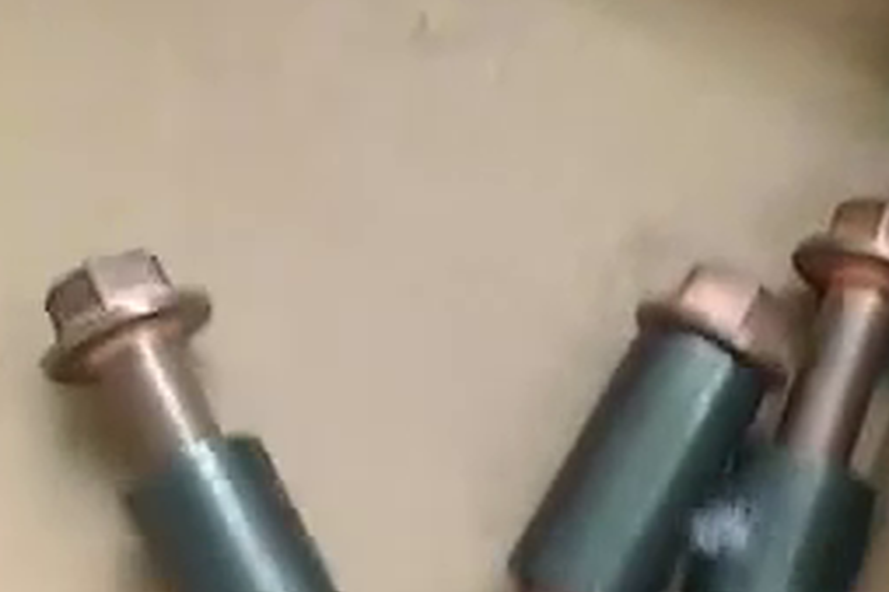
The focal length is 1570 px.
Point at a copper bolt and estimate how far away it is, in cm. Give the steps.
Position in the image: (124, 324)
Edges: (74, 271), (209, 436)
Apparent size = √((209 − 74)² + (436 − 271)²) = 213 px
Actual size ≈ 2.5 cm
Distance = focal length × actual size ÷ apparent size = 1570 × 2.5 ÷ 213 = 18.4 cm
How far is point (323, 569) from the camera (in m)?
0.183
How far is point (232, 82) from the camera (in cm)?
21.0
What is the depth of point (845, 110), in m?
0.218
